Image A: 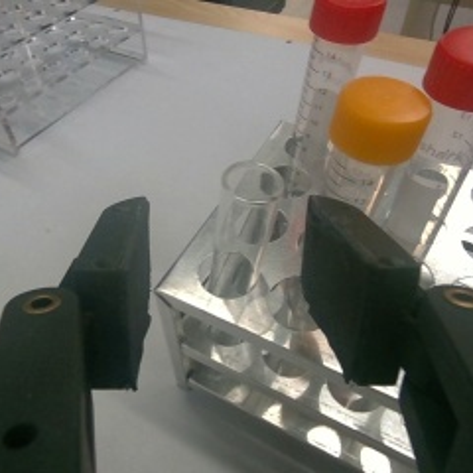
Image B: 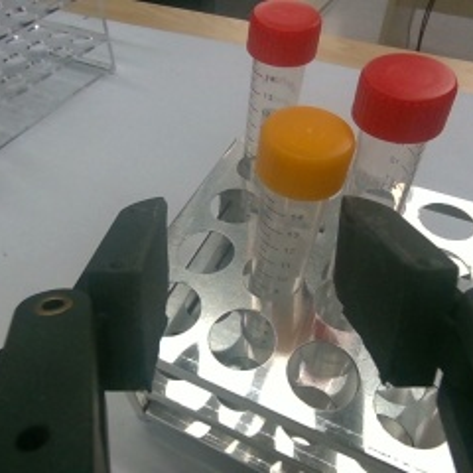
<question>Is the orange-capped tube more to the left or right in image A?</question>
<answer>right</answer>
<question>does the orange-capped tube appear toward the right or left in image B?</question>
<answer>right</answer>
